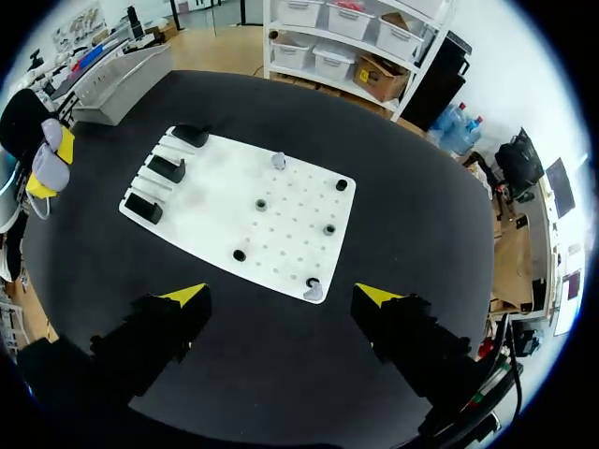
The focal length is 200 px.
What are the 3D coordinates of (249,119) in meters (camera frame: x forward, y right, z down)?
(0.278, -0.060, -0.155)

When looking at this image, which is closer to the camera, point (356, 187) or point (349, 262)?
point (349, 262)

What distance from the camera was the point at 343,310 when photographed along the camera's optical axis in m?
0.197

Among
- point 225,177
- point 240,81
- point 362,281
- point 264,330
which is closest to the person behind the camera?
point 264,330

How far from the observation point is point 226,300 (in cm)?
19.2

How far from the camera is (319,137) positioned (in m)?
0.274

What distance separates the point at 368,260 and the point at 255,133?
0.231 meters

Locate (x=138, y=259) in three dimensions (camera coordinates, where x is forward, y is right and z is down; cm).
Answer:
(19.5, -19.1, 5.3)

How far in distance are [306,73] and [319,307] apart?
1.635m

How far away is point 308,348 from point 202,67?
2368 mm

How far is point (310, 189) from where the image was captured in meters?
0.236

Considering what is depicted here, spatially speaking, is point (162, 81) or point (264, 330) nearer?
point (264, 330)

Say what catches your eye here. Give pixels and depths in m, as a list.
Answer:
- earbud (314,291): 0.165 m

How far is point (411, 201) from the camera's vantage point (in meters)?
0.250

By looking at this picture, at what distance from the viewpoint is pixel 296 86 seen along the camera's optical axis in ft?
1.044

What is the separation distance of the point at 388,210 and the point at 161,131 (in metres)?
0.378

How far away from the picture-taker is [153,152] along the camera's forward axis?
23.9 centimetres

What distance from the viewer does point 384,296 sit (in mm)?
85
